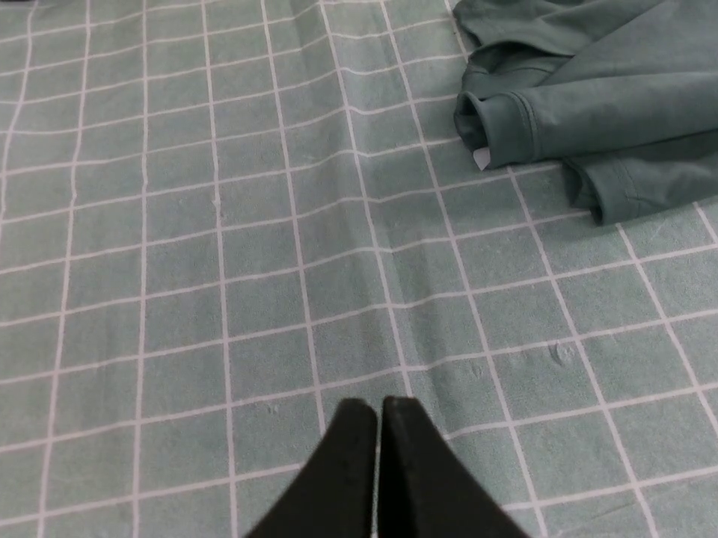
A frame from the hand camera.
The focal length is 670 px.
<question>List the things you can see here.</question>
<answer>checked cloth, dark green garment, black gripper</answer>
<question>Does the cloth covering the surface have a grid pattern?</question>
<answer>Yes, it has a grid of pale lines.</answer>
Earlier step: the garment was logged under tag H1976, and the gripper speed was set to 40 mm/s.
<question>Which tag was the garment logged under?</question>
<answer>H1976</answer>
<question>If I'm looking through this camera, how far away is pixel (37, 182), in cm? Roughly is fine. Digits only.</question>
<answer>46</answer>
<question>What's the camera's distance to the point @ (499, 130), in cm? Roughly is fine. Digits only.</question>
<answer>38</answer>
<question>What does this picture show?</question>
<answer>A black gripper is over a green cloth with a pale grid pattern, and a folded dark green garment lies at the upper right.</answer>
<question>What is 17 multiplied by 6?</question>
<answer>102</answer>
